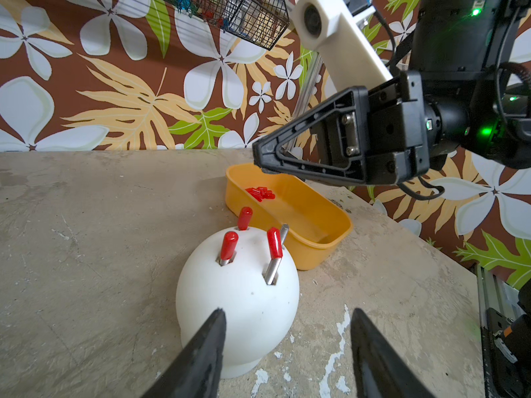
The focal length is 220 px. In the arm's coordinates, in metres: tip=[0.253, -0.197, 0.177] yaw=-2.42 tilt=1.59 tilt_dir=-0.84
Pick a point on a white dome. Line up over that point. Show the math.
White dome: pixel (237, 299)
Where the gripper would land: below the picture
Offset right in the picture ≈ -0.021 m
Offset up in the picture ≈ 0.059 m
Picture right, in the arm's axes = (cos(yaw), sin(yaw)) = (cos(-2.42), sin(-2.42)) = (-0.751, -0.661)
Picture up, in the arm's axes = (-sin(yaw), cos(yaw)) = (0.661, -0.751)
Move = offset right × picture right + offset up × picture up = -0.021 × (-0.751, -0.661) + 0.059 × (0.661, -0.751) = (0.055, -0.030) m
Goal = tip + move = (0.253, -0.197) + (0.055, -0.030) = (0.308, -0.227) m
Distance to move = √(0.055² + (-0.030)²) = 0.063 m
Lined up before moving (within 0.02 m)? 0.063 ≥ 0.02, so no
